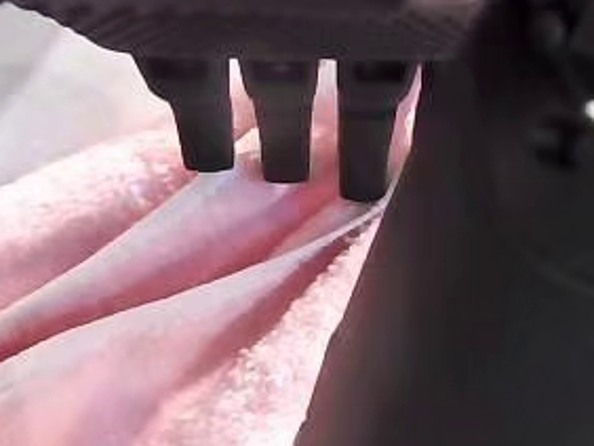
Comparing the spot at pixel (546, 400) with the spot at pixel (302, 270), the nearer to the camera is the spot at pixel (546, 400).
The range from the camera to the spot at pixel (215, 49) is 76 mm.
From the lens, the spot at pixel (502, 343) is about 67 mm away.
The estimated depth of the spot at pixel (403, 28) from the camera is 66 mm.
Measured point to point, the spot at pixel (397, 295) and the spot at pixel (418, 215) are 11 mm apart.
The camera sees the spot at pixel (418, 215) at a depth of 74 mm.
